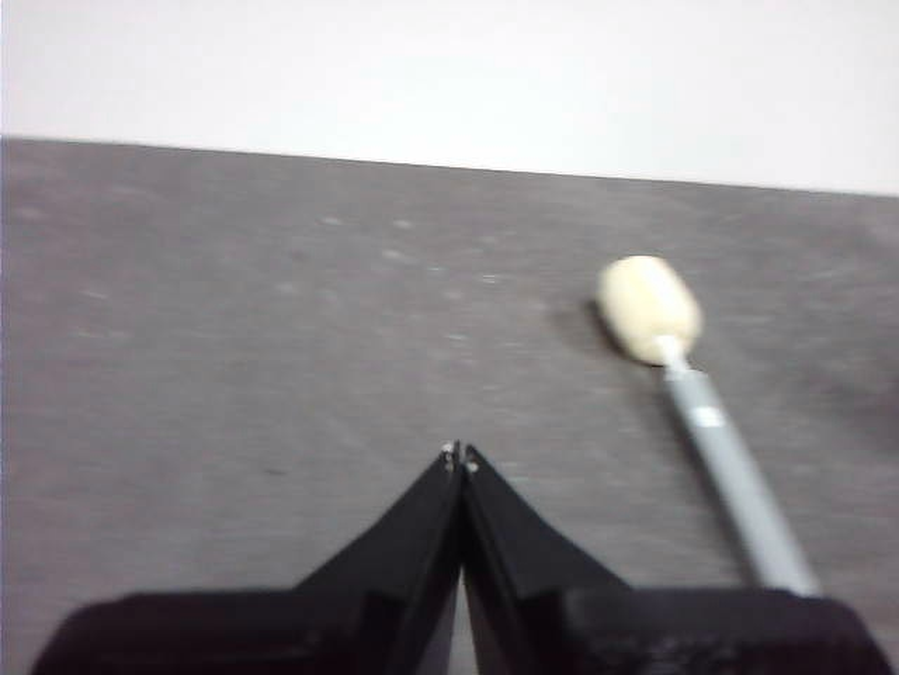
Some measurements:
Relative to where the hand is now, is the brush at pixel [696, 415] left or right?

right

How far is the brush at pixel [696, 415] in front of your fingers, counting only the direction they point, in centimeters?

20.8 centimetres

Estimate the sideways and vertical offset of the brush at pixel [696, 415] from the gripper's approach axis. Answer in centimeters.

right 13.3 centimetres and down 9.5 centimetres

